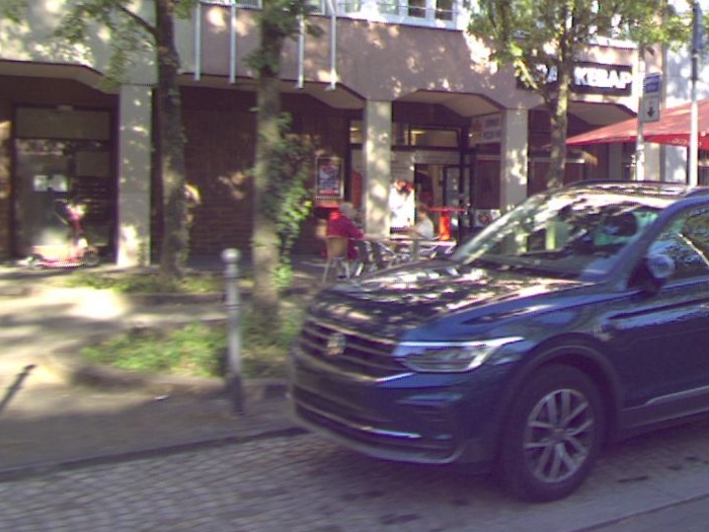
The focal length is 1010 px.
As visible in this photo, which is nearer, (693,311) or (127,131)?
(693,311)

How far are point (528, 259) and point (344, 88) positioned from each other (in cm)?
1531

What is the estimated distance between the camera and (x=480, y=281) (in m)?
5.38

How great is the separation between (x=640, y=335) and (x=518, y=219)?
165cm

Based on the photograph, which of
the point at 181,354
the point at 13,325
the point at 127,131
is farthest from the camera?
the point at 127,131

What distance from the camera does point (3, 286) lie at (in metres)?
15.7

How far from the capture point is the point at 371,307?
540cm

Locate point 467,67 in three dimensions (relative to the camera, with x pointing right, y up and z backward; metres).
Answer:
(2.39, 4.02, -21.07)

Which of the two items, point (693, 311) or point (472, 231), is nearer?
point (693, 311)

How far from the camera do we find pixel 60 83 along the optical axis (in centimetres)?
2119

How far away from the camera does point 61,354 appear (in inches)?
346

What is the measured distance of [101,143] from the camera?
2228 cm

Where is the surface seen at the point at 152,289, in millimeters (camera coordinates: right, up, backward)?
(-2520, -277, -13885)

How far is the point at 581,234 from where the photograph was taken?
7.20 m

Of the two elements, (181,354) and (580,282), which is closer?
(580,282)

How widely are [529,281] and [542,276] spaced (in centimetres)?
15

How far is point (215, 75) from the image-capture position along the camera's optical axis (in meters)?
20.2

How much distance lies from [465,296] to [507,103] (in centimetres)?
1682

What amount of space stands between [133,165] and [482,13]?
22.5 ft

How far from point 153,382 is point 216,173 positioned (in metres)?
14.8

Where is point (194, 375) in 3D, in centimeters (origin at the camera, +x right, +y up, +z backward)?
(-109, -75, -765)

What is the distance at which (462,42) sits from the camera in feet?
68.9

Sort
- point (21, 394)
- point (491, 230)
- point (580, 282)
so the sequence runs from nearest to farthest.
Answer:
point (580, 282) → point (491, 230) → point (21, 394)
